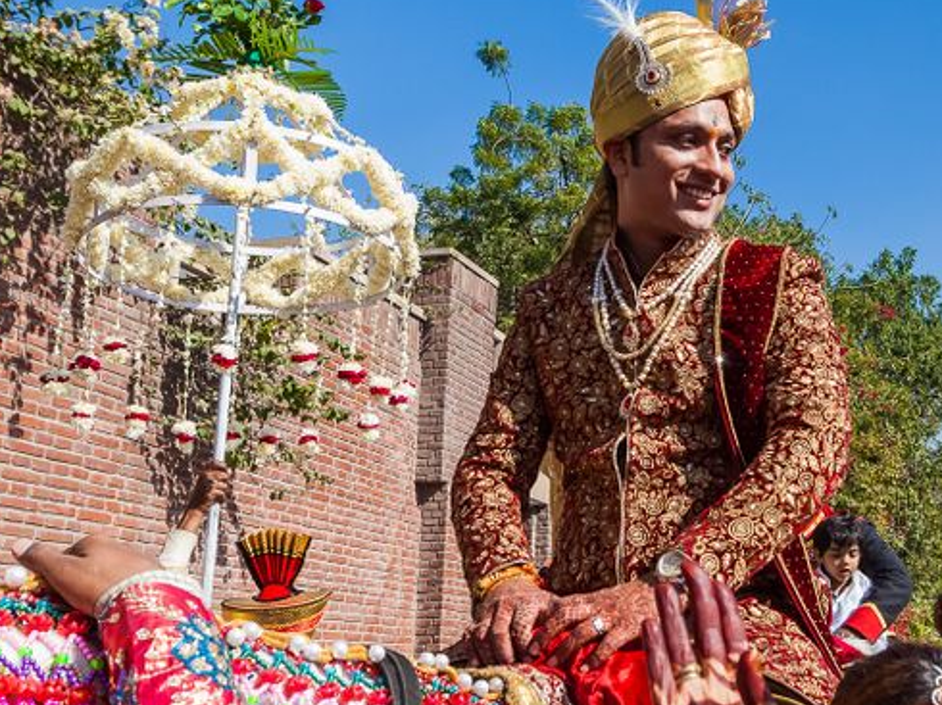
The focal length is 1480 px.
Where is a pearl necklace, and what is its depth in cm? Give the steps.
Location: (633, 304)
Edge pixels: (604, 356), (712, 235)
Apparent span = sqrt((712 - 604)^2 + (356 - 235)^2) = 162 px
Physical span ≈ 21.0 cm
Depth = focal length * physical span / apparent span = 1480 * 21.0 / 162 = 191.9 cm
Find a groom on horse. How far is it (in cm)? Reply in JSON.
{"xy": [662, 396], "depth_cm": 186.2}
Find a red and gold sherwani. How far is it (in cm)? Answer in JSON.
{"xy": [656, 511], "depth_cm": 183.5}
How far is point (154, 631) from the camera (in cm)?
119.0
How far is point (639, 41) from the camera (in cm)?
188.1
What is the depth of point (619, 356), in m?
1.896
